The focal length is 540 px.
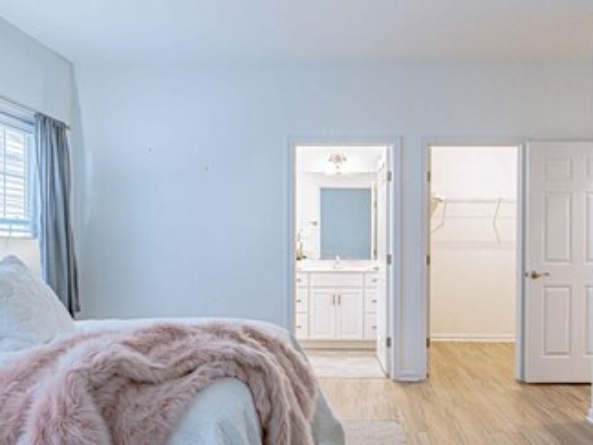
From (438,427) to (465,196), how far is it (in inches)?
149

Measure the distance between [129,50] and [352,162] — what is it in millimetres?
2747

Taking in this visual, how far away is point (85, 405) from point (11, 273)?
1302 mm

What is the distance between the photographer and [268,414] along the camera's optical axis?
170 cm

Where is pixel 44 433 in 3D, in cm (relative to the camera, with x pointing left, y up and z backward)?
(58, -49, -129)

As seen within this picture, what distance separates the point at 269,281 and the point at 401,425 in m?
1.76

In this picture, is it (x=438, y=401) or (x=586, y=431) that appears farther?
(x=438, y=401)

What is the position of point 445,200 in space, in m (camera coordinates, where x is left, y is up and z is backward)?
(-1.85, 0.26, -6.43)

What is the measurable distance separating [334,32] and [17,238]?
2.45 metres

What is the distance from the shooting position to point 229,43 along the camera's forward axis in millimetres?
4167

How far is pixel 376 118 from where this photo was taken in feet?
14.7

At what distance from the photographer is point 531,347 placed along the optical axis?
164 inches

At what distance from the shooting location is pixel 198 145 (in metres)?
4.66

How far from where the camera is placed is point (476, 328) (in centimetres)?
628

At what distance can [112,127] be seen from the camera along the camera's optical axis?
477cm

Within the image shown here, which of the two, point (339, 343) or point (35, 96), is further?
point (339, 343)

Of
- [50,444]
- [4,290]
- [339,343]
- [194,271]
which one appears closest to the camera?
[50,444]

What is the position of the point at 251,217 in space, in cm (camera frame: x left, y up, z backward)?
(36, 3, -461)

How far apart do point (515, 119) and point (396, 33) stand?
130cm

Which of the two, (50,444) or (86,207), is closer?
(50,444)

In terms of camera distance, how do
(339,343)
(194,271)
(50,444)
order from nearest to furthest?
1. (50,444)
2. (194,271)
3. (339,343)

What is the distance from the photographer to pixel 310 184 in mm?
6316

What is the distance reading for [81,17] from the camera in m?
3.83
